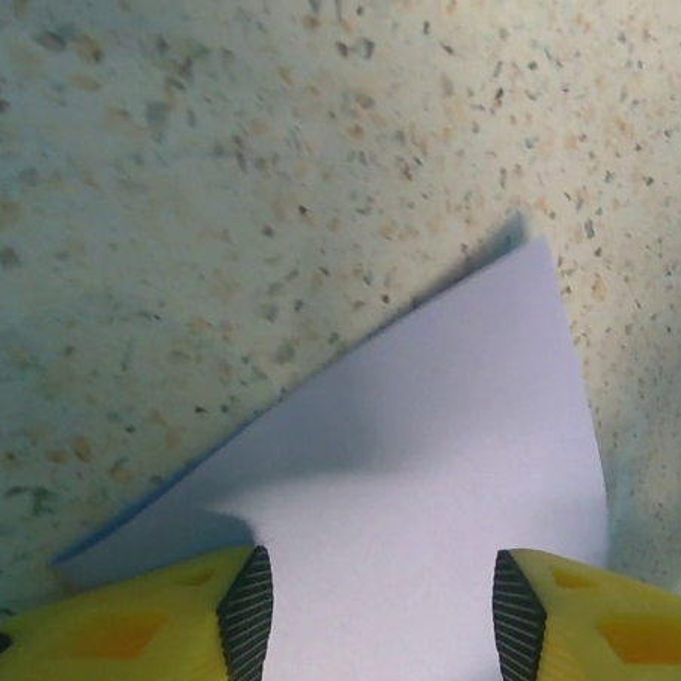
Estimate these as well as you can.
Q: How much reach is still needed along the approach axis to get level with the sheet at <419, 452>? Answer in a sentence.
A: Projected onto the approach axis, the distance from the fingertips to the sheet at <419, 452> comes to 27 mm.
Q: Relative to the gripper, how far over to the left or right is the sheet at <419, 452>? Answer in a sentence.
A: Laterally, the sheet at <419, 452> lies away from the gripper tips by 7 mm right.
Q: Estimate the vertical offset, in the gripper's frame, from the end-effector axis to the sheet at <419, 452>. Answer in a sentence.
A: In the gripper frame, the sheet at <419, 452>'s up/down displacement from the approach line is 4 mm up.
